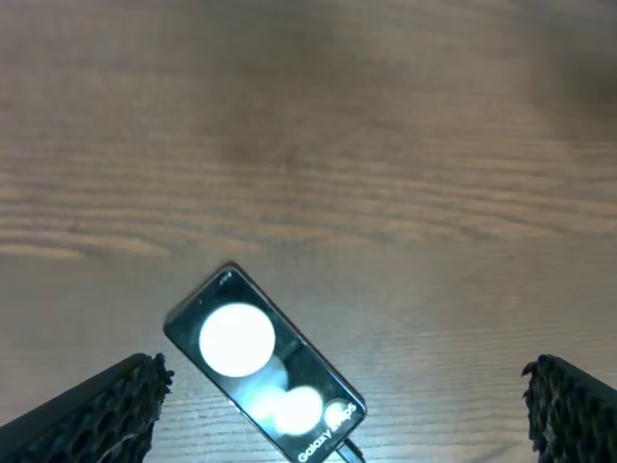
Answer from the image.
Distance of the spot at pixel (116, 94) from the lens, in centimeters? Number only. 33.5
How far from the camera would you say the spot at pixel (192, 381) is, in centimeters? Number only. 32.6
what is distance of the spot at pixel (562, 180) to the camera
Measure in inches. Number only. 14.5
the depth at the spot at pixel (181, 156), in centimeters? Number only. 33.7
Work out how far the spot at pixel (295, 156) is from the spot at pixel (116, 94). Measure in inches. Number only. 5.7
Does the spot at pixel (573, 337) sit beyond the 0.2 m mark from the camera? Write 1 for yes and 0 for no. 1
